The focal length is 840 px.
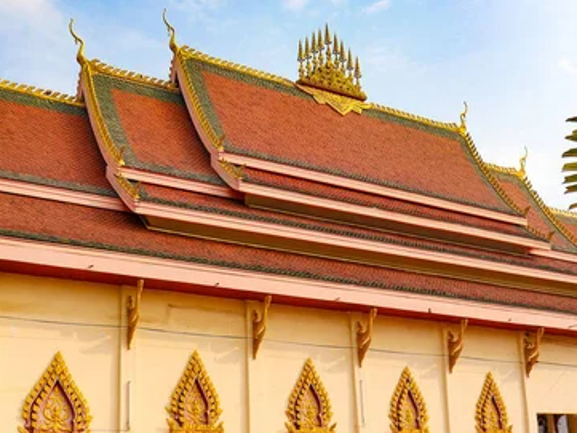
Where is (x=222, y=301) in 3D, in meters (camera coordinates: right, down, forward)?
(-1.01, 1.31, 12.89)

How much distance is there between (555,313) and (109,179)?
28.9 ft

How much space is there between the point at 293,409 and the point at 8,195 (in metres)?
5.39

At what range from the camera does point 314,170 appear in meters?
15.7

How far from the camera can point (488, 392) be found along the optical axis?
1543cm

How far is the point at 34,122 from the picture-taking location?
1417cm

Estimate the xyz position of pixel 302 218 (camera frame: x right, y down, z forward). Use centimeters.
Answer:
(26, 3, 1522)

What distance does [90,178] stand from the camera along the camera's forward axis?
13.4 meters

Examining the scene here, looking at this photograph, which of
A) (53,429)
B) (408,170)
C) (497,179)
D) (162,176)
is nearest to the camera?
(53,429)

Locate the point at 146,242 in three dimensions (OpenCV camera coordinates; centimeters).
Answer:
(-211, 38, 1242)

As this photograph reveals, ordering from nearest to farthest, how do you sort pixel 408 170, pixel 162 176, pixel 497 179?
1. pixel 162 176
2. pixel 408 170
3. pixel 497 179

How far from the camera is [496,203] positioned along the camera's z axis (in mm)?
18652

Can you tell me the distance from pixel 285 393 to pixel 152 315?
2518 millimetres

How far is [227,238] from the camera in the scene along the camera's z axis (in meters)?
13.7

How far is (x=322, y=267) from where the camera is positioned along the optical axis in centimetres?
1415

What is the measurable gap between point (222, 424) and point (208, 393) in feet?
1.65

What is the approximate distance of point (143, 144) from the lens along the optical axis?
1433 centimetres

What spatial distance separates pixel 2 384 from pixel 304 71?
34.6 feet

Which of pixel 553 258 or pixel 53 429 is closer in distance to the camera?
pixel 53 429

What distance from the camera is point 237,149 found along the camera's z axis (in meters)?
14.9

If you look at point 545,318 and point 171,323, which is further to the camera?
point 545,318

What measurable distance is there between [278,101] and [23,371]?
878 centimetres

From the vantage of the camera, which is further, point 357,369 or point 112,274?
point 357,369
